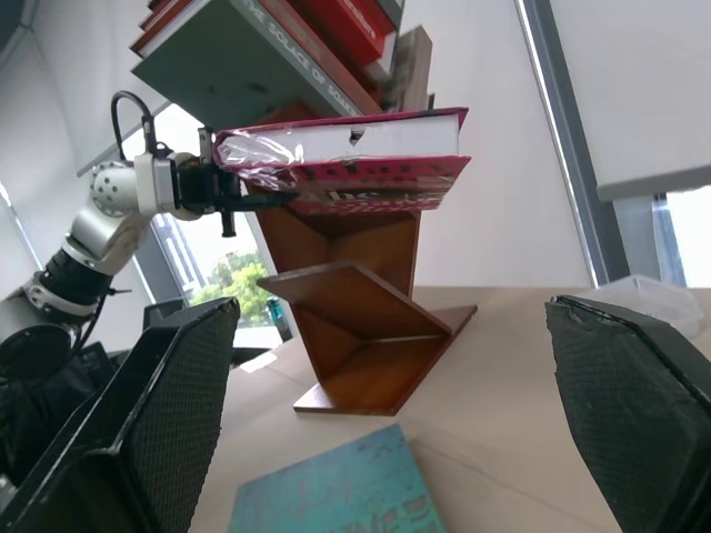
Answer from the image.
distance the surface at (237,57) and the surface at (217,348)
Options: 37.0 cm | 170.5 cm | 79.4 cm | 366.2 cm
37.0 cm
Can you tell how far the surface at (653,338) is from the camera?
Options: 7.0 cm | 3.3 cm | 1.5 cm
7.0 cm
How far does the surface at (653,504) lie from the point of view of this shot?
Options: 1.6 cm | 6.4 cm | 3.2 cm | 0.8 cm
6.4 cm
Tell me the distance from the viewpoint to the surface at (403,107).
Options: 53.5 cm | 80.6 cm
53.5 cm
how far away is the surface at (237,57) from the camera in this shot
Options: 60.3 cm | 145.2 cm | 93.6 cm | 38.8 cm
38.8 cm
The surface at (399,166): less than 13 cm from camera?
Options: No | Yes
No
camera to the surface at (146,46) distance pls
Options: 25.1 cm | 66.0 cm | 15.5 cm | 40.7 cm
40.7 cm
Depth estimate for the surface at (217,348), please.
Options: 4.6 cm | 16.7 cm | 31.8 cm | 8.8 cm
8.8 cm
